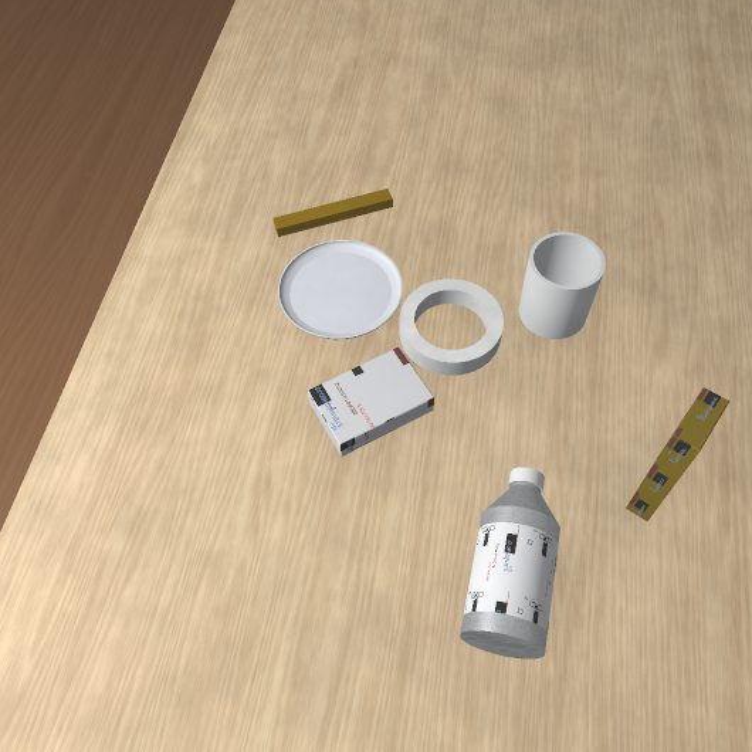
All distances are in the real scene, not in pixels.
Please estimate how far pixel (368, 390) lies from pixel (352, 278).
~16.0 centimeters.
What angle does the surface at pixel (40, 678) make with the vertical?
~90°.
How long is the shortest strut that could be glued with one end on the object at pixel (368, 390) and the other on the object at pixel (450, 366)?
~1.1 centimeters.
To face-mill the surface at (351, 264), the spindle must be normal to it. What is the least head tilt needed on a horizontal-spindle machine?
~90°.
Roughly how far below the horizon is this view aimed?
~58°.
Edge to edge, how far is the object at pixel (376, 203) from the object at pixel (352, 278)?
~3.4 centimeters.
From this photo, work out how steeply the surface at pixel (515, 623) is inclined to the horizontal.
~9°.
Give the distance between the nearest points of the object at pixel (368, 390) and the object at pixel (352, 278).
~4.0 centimeters.
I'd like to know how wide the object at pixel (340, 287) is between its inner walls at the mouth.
~13.2 centimeters.
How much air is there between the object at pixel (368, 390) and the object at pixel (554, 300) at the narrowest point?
~13.7 centimeters.
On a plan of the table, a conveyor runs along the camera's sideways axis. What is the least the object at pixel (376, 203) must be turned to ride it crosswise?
~74°.
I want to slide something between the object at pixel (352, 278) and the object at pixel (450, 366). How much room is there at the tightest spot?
~0.8 centimeters.
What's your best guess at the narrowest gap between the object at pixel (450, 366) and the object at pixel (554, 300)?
~2.4 centimeters.
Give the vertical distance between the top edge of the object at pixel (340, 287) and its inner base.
~0.8 centimeters.
